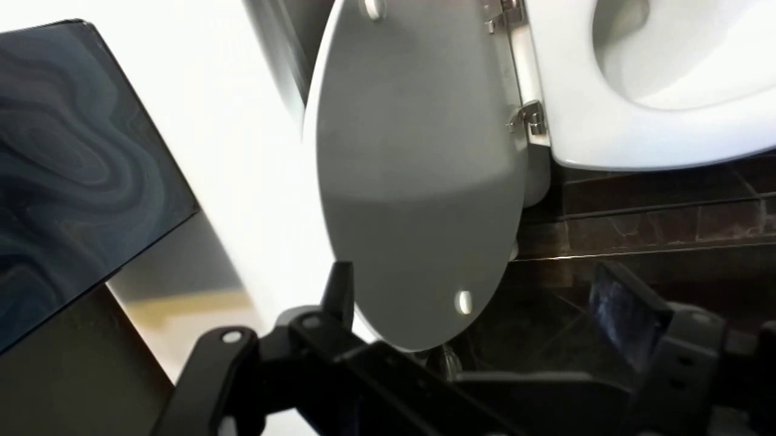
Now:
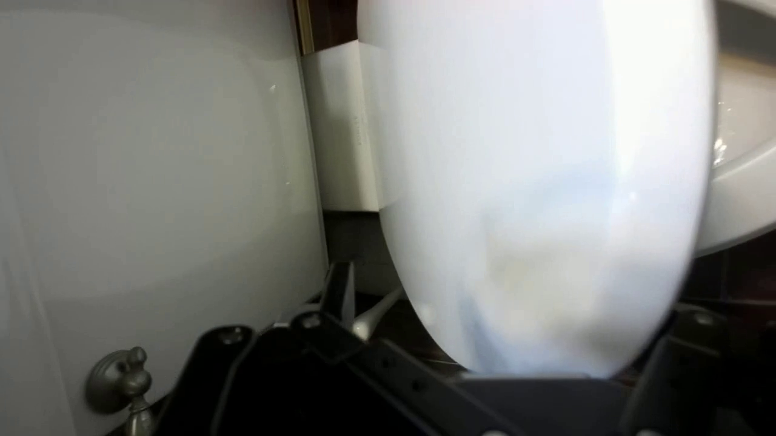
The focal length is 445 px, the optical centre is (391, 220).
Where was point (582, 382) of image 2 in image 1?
on the gripper
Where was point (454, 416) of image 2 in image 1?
on the gripper
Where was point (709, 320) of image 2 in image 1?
on the gripper
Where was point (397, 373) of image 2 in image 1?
on the gripper
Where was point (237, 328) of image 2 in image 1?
on the gripper
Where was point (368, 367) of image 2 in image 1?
on the gripper
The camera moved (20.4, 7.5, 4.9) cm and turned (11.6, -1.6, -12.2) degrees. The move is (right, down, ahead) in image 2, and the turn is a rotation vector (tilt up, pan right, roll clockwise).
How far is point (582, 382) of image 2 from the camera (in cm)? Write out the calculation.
In image 1: it moves with the camera, so can't triangulate
Depth ≈ 9.4 cm
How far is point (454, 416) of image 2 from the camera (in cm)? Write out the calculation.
In image 1: it moves with the camera, so can't triangulate
Depth ≈ 7.3 cm
